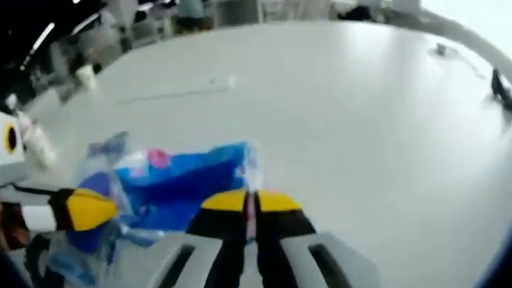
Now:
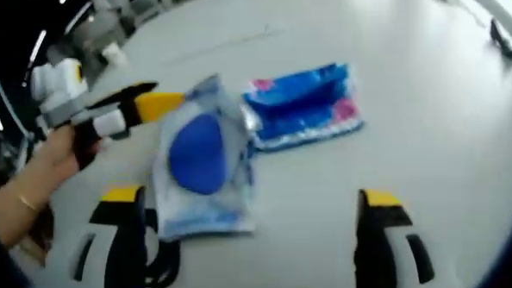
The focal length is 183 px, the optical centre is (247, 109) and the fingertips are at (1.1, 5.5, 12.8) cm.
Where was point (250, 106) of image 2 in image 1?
[121, 185]
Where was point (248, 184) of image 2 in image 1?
[107, 263]
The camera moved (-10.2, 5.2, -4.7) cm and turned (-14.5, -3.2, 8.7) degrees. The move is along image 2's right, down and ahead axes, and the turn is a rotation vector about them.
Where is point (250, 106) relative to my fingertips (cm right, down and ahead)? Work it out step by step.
Same point in image 1: (121, 185)
Lens distortion: too large to triangulate
Estimated depth ≈ 20.2 cm
Right of the camera = (x - centre x) × depth / focal length = (250 - 247) × 20.2 / 183 = 0.3 cm
Down from the camera = (y - centre y) × depth / focal length = (106 - 109) × 20.2 / 183 = -0.3 cm
Offset = (right, down, depth) - fingertips = (0.3, -0.3, 20.2) - (1.1, 5.5, 12.8) = (-0.8, -5.8, 7.4) cm
Between the fingers? no
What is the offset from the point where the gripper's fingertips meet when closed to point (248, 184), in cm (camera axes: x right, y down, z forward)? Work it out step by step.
Same point in image 1: (107, 263)
Lens distortion: too large to triangulate
Estimated depth ≈ 17.4 cm
Right of the camera ≈ 0.1 cm
Down from the camera ≈ 7.6 cm
Offset = (right, down, depth) - fingertips = (0.1, 7.6, 17.4) - (1.1, 5.5, 12.8) = (-1.0, 2.1, 4.6) cm
Between the fingers? no
